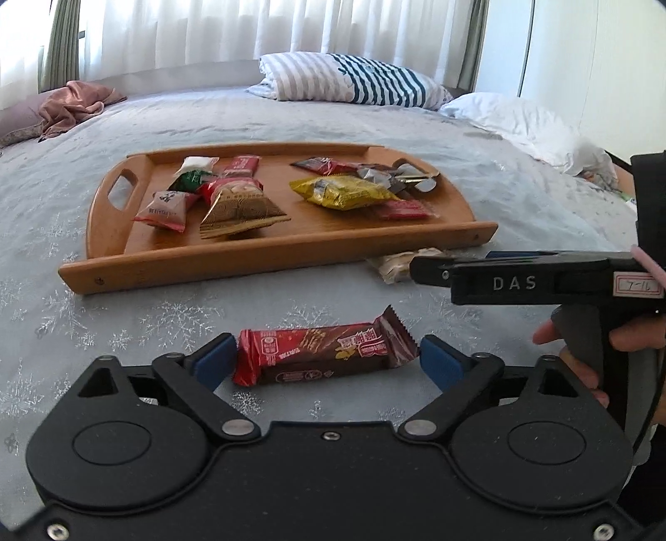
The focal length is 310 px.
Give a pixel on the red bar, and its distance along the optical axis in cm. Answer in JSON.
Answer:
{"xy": [325, 354], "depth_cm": 14.0}

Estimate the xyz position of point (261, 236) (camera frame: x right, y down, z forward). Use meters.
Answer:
(-0.056, -0.020, 0.241)

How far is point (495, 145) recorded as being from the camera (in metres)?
0.84

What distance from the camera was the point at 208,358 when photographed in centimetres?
10.8

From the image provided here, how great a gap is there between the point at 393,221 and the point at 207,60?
151.3 centimetres

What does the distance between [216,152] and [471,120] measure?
1168mm

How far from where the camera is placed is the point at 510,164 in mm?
649

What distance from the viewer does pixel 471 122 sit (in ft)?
3.73

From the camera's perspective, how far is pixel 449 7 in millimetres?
1298

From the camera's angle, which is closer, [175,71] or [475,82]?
[175,71]

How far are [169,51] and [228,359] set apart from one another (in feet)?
5.45

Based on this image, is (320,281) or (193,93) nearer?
(320,281)

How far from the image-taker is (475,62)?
4.767 ft

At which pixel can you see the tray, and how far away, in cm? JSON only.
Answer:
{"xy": [267, 266], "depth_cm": 20.9}

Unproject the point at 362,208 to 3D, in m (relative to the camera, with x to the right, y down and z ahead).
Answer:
(0.029, -0.051, 0.290)

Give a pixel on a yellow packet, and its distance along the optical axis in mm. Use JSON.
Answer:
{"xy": [346, 192], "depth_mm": 268}

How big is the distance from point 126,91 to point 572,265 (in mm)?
1802

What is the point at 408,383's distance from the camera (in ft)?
0.49

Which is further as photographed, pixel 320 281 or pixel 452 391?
pixel 320 281

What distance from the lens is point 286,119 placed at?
0.69 m
